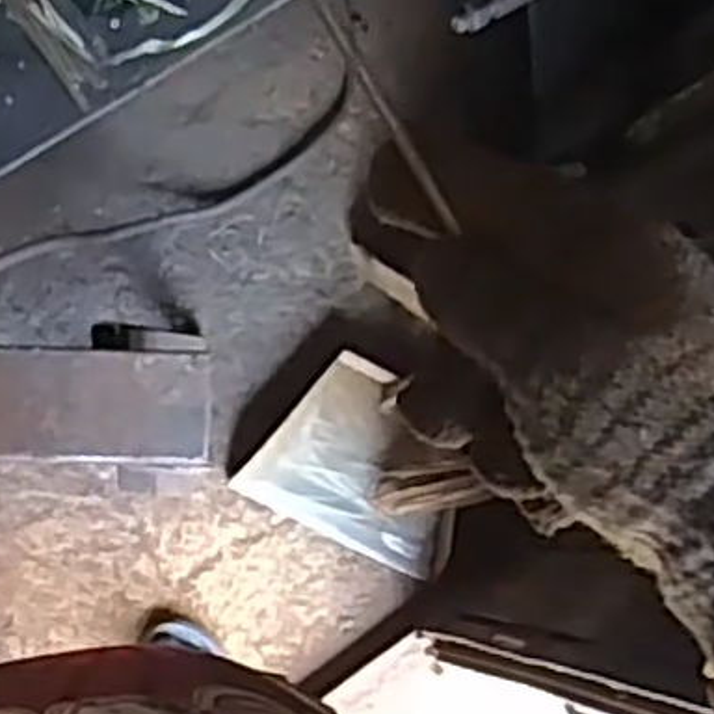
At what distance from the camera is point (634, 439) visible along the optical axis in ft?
1.097

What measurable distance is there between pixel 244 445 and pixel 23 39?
1.682 feet

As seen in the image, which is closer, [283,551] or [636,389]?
[636,389]

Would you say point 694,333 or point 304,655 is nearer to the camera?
point 694,333

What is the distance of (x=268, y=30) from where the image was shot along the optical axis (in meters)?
1.361

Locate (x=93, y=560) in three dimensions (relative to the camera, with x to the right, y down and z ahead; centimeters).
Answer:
(-28.0, 21.7, 126.7)

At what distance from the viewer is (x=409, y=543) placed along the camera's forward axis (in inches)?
52.56

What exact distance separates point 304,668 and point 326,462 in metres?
0.225

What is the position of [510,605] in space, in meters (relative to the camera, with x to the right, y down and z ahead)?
(0.146, 0.241, 1.196)

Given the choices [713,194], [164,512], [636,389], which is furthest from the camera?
[164,512]

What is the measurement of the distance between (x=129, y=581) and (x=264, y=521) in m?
0.160

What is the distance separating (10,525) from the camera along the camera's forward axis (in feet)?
4.109

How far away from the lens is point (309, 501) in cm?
132.2

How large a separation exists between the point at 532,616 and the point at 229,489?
343mm

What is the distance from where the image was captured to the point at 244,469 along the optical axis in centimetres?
129.5

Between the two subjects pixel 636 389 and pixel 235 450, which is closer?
pixel 636 389

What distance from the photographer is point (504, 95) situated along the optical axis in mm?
1347

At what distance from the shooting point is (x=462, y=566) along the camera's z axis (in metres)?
1.312

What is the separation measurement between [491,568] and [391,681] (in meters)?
0.175

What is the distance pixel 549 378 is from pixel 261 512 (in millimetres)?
995

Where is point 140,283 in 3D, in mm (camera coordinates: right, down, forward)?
(-236, -80, 1314)

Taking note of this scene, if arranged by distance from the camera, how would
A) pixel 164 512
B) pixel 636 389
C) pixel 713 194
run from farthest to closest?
pixel 164 512
pixel 713 194
pixel 636 389

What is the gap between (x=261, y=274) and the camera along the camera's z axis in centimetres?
134.0
